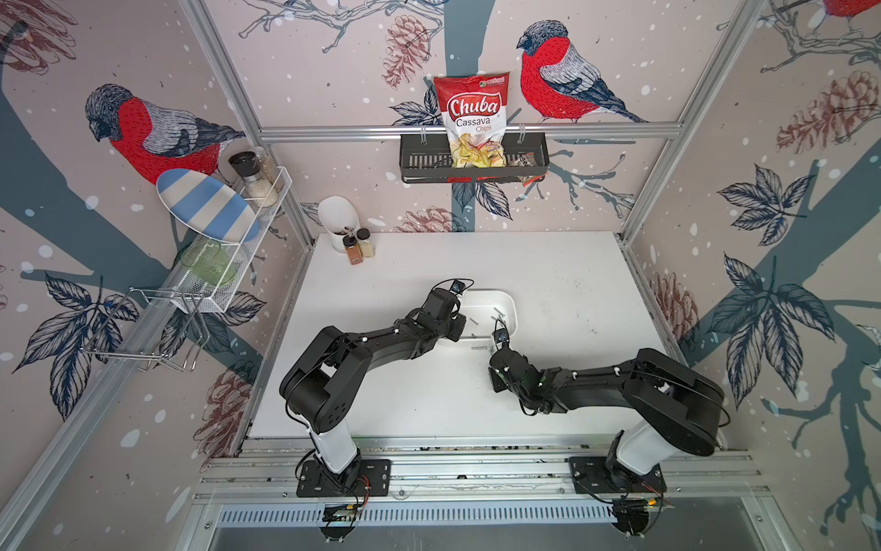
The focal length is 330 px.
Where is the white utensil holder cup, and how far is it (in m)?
(337, 215), 1.129 m
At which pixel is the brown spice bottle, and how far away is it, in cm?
(355, 255), 112.9 cm
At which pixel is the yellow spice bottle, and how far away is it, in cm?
(365, 241), 112.2 cm
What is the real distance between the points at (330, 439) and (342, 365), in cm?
16.0
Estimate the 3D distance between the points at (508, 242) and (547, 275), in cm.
19.6
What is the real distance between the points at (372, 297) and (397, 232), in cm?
29.0
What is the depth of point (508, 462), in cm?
78.2
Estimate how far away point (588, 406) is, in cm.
58.7
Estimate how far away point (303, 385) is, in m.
0.464
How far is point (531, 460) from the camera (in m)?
0.783
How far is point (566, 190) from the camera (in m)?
1.164
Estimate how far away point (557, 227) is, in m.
1.261
